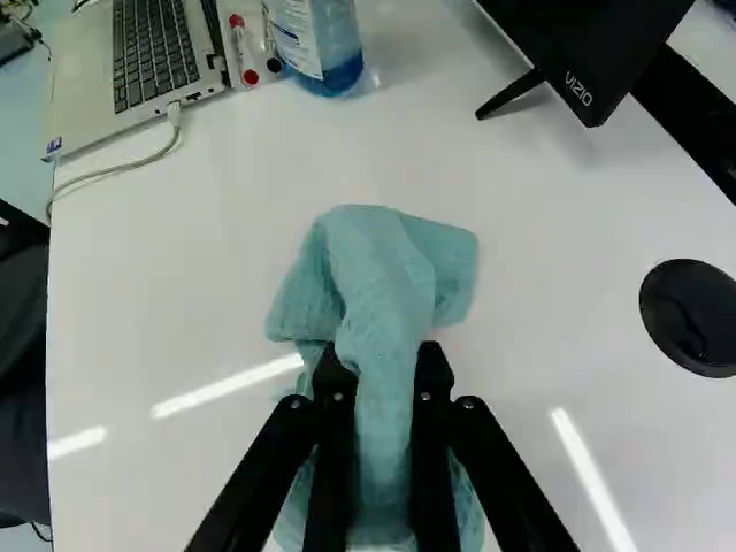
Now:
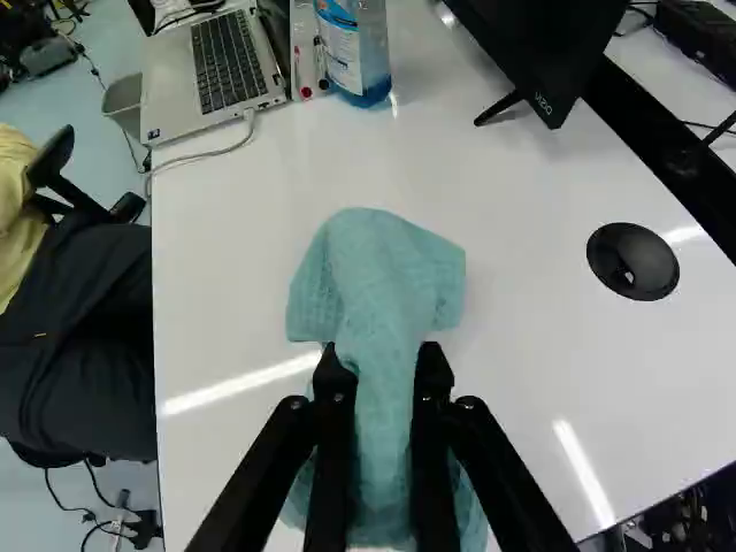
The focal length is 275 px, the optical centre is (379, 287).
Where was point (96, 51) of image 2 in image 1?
[55, 37]
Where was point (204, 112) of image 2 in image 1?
[117, 110]
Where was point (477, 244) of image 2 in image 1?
[488, 298]
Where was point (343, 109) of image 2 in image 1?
[300, 98]
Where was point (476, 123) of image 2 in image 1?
[479, 116]
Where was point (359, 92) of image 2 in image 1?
[317, 75]
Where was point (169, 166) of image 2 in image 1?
[72, 187]
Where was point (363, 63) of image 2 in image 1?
[320, 35]
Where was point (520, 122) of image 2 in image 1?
[540, 114]
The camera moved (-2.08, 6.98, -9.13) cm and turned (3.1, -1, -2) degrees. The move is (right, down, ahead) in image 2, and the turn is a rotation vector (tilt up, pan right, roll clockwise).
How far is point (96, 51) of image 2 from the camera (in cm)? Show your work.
In image 1: (55, 37)
Lens distortion: too large to triangulate
Estimated depth ~ 204.7 cm
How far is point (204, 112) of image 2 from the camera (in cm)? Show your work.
In image 1: (117, 110)
Lens distortion: too large to triangulate
Estimated depth ~ 40.4 cm
